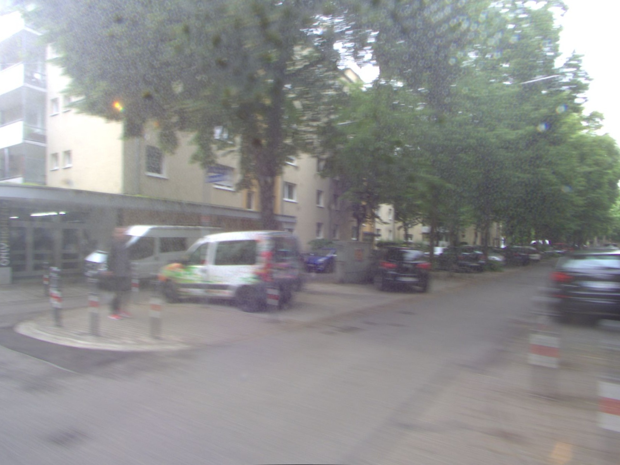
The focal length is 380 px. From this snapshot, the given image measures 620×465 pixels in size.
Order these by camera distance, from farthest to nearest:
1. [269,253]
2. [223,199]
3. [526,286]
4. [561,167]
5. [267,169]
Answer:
[561,167] > [223,199] > [526,286] > [267,169] > [269,253]

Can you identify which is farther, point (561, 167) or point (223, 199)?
point (561, 167)

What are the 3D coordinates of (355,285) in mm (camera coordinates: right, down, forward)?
(1653, 1862, 13898)

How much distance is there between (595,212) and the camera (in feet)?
197

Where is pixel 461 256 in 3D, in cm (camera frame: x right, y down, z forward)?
(847, 130, 2144)

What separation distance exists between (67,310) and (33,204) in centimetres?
1028

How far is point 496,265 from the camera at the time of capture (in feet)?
74.0

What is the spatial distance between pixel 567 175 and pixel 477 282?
16442mm

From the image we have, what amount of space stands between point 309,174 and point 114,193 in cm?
1895

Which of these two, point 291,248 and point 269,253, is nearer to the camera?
point 269,253

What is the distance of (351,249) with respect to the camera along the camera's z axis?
15202 mm

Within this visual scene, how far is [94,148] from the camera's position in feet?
59.1

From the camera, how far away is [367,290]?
42.1 ft

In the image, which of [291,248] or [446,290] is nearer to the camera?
[291,248]

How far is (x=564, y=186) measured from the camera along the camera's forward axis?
2902 centimetres

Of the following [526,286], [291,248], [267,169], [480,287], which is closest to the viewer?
[291,248]

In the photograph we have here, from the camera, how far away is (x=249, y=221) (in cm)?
2491

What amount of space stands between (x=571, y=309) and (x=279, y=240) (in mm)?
6274

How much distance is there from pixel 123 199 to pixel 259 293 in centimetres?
1008

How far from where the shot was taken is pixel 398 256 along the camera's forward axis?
12406 mm

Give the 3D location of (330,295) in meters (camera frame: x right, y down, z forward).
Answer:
(0.60, 1.80, 11.25)

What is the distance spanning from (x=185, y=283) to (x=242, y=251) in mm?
1579

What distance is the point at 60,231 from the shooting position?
55.1 feet
